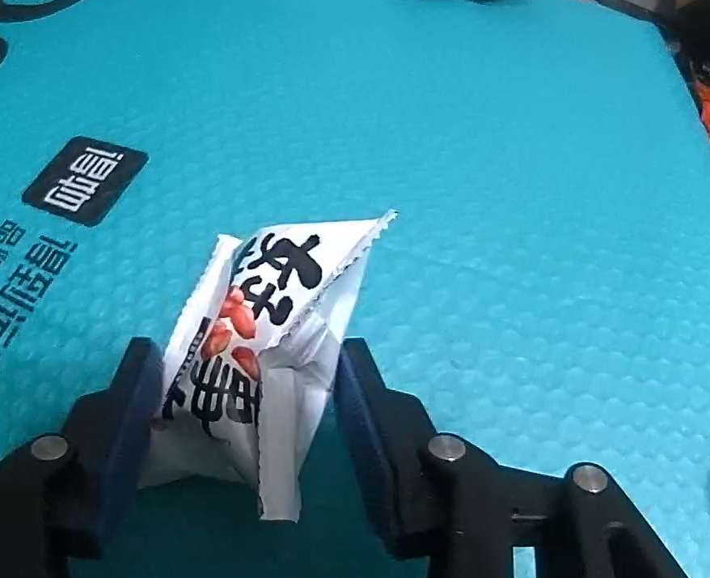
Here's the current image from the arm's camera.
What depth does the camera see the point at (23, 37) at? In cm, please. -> 20.8
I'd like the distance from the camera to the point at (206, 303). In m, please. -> 0.129
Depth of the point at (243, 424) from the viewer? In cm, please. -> 9.8
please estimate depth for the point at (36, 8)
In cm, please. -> 22.8
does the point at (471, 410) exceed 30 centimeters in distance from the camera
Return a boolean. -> false
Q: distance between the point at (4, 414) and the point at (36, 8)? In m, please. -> 0.263
